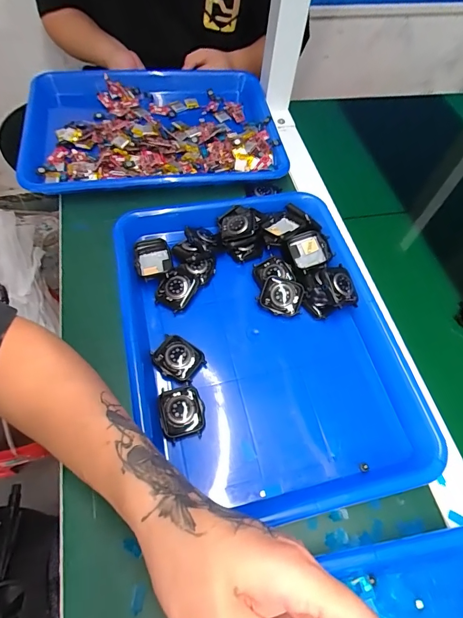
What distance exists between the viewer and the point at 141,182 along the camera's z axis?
1.472 feet

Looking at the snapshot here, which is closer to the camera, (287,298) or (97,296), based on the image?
(287,298)

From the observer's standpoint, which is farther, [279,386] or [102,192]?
[102,192]

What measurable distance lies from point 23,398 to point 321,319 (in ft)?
0.912

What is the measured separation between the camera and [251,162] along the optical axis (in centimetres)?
48.8

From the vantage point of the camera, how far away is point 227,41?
2.521 ft

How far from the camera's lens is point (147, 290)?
0.386 m

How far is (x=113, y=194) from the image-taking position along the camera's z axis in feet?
1.540

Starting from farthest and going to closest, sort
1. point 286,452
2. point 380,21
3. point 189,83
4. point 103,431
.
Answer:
point 380,21
point 189,83
point 286,452
point 103,431

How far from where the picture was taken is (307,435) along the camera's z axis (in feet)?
1.103

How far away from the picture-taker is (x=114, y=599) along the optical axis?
266 mm

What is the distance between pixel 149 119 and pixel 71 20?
367 mm

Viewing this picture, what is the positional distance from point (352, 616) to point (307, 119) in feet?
2.195

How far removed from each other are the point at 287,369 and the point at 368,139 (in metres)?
0.557

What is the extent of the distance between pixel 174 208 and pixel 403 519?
1.231 ft

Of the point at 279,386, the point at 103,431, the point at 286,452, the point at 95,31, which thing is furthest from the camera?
the point at 95,31

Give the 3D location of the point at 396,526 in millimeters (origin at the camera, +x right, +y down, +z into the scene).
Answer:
(135, 178, 306)

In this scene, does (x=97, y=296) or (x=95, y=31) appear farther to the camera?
(x=95, y=31)

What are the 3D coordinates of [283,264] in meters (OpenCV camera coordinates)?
(0.056, -0.047, 0.403)

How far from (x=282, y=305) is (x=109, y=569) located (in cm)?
26.4

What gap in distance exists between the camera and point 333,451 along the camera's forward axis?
0.327 m

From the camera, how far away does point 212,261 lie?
0.409 meters

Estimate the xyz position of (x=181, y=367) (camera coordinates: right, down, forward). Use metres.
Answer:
(-0.046, 0.054, 0.347)
